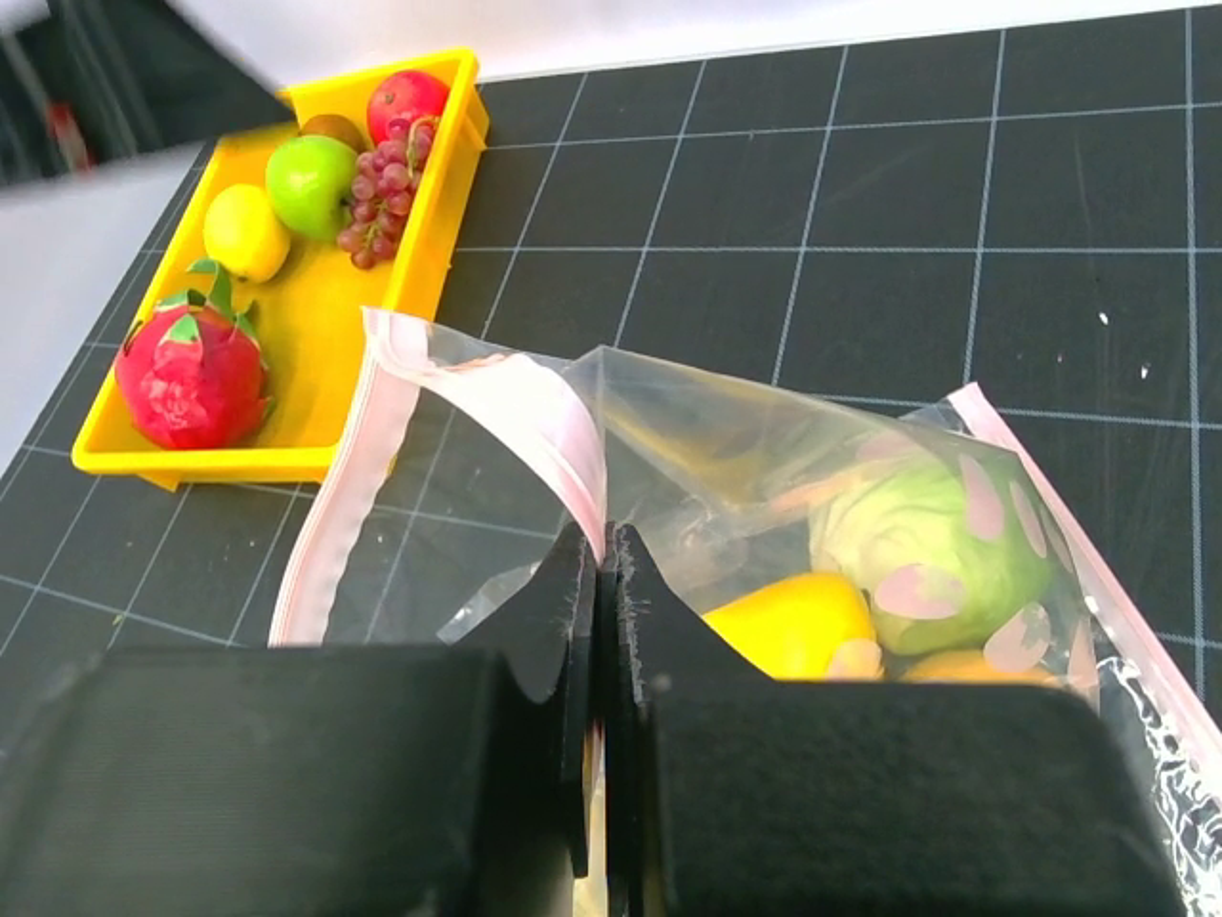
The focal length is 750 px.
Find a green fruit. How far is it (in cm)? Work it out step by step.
Pixel: (312, 170)
Edge pixels: (298, 232), (317, 137)
Size in pixels = √((317 - 298)² + (232 - 137)²) = 97 px
Real size ≈ 7.6 cm
Depth = focal length · real size / size in pixels = 750 · 7.6 / 97 = 58.8 cm
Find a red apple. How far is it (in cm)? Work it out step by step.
Pixel: (409, 96)
Edge pixels: (369, 126), (439, 80)
Size in pixels = √((439 - 369)² + (126 - 80)²) = 84 px
Real size ≈ 6.6 cm
Depth = focal length · real size / size in pixels = 750 · 6.6 / 84 = 58.9 cm
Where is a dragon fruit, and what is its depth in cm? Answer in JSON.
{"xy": [188, 363], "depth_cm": 49.5}
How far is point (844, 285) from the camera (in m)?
0.460
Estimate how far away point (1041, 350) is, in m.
0.403
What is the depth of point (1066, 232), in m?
0.429
